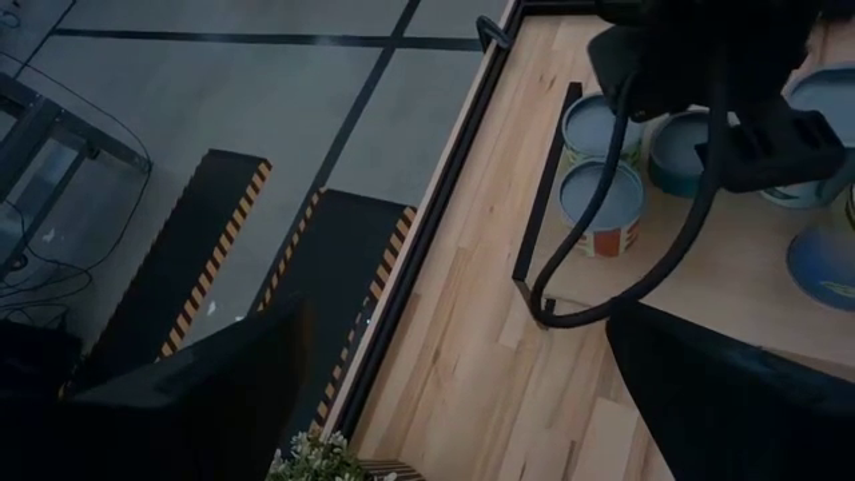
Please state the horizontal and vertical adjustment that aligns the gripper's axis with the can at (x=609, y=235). 4.9 inches right and 2.0 inches down
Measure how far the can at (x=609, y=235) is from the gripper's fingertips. ~9.9 inches
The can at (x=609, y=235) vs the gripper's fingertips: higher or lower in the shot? higher
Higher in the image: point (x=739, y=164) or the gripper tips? point (x=739, y=164)
